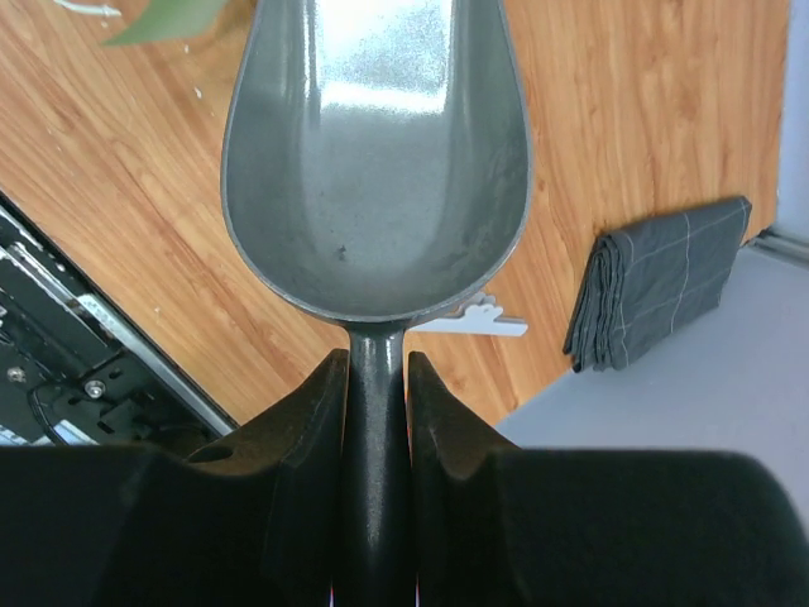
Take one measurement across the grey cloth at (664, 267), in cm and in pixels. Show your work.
Real size ≈ 28.2 cm
Edges: (567, 332), (750, 210)
Size in the image = √((750 - 567)² + (332 - 210)²) = 220 px
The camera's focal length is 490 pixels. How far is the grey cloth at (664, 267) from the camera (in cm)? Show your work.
Distance from the camera = focal length × real size / size in the image = 490 × 28.2 / 220 = 62.8 cm
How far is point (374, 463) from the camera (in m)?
0.108
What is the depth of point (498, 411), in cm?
61.0
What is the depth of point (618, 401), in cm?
63.3
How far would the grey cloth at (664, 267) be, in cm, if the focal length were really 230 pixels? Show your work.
Distance from the camera = focal length × real size / size in the image = 230 × 28.2 / 220 = 29.5 cm
